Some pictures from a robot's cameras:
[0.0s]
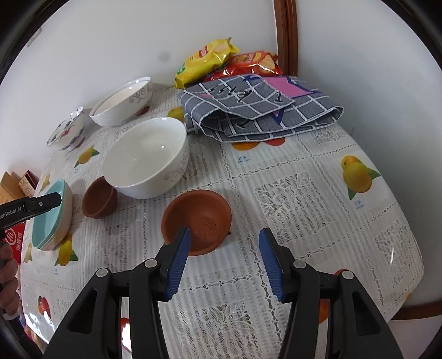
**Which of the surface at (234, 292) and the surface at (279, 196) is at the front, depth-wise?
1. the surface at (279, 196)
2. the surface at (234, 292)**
2.

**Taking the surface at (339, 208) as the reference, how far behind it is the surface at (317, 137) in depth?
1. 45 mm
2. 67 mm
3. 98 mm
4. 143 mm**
2.

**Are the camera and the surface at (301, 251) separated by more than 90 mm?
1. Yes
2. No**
1.

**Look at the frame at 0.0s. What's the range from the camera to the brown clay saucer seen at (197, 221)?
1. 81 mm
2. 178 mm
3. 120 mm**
2.

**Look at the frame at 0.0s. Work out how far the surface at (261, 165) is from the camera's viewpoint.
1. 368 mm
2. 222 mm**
2.

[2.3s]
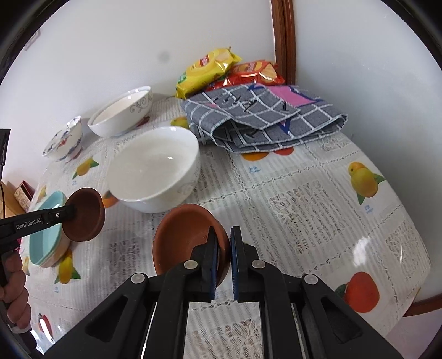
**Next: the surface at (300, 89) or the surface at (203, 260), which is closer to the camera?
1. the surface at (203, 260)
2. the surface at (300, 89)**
1.

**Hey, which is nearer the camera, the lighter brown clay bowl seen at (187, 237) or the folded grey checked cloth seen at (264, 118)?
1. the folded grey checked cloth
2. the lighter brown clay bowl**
2.

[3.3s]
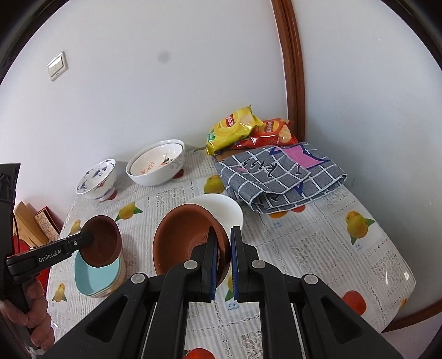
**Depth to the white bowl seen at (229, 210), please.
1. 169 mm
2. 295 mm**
2.

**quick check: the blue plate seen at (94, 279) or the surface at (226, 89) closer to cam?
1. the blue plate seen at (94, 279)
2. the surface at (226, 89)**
1.

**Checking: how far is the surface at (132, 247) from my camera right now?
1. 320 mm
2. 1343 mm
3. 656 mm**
1.

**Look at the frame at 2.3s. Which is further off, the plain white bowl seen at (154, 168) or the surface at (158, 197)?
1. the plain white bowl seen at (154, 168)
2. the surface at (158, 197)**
1.

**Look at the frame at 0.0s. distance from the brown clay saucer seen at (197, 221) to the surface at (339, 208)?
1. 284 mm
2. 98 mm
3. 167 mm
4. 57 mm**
3.

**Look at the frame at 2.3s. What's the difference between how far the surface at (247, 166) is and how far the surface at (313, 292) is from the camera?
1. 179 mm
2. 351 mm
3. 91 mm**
1.

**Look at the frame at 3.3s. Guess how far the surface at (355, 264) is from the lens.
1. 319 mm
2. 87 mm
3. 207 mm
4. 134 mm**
3.

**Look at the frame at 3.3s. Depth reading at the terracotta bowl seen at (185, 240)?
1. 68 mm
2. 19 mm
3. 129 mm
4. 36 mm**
3.

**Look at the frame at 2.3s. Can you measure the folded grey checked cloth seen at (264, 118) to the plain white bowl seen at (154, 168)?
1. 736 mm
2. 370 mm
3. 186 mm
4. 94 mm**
3.

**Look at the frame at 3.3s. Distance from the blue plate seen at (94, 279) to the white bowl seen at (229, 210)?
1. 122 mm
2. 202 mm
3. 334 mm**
3.

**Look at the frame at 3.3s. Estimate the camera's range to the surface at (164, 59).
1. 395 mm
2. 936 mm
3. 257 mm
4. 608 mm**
1.

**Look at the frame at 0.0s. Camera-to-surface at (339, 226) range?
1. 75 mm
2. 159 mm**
2.

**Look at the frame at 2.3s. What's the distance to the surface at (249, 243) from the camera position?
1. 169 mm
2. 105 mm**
1.

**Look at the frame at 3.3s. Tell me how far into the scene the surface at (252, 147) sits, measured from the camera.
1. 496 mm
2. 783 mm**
1.

